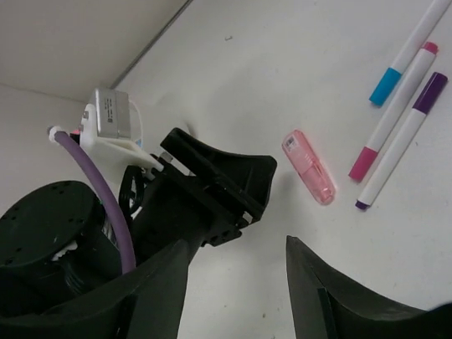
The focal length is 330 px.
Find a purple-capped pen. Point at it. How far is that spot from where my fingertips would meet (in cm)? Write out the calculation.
Where the fingertips would meet: at (236, 245), depth ≈ 14.9 cm
Purple-capped pen: at (437, 82), depth ≈ 25.1 cm
Ahead = object depth - fingertip depth = 25.1 - 14.9 = 10.2 cm
Right of the fingertips ≈ 15.0 cm
Down from the fingertips ≈ -11.1 cm
Straight-line distance = sqrt(ahead^2 + right^2 + down^2) = sqrt(10.2^2 + 15.0^2 + (-11.1)^2) = 21.3 cm
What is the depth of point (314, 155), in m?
0.333
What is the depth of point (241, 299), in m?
0.410
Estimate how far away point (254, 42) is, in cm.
41.7
